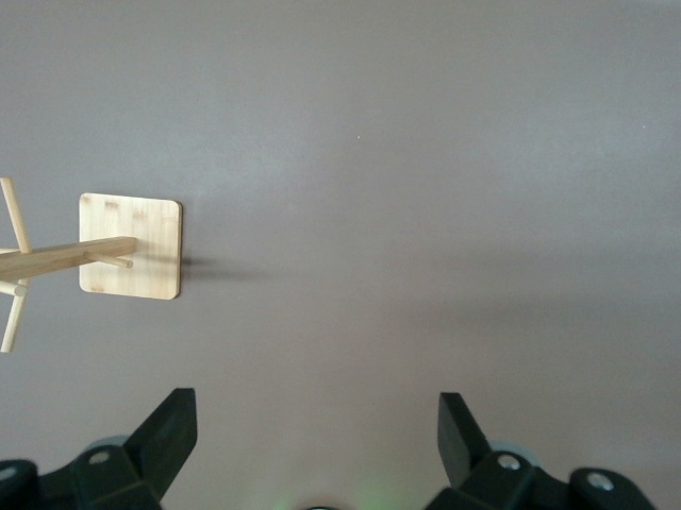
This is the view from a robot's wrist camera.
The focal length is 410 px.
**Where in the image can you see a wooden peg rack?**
<118, 250>

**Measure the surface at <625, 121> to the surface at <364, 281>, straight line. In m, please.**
0.461 metres

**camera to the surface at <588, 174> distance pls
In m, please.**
0.626 metres

